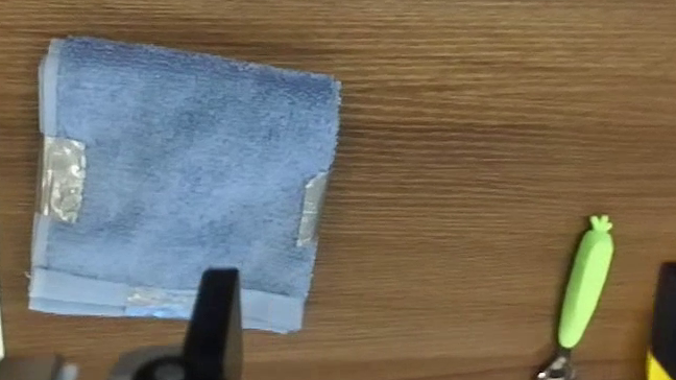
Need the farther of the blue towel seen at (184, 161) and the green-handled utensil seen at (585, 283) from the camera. green-handled utensil
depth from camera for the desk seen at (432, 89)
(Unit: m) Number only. 0.462
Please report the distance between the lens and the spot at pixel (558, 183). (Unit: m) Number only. 0.493
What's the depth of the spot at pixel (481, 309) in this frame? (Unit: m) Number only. 0.513
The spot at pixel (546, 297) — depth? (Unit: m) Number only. 0.517
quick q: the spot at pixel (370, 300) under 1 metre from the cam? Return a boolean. True
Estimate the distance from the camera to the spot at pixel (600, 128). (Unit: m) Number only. 0.485
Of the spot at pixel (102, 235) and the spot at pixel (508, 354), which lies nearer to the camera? spot at pixel (102, 235)
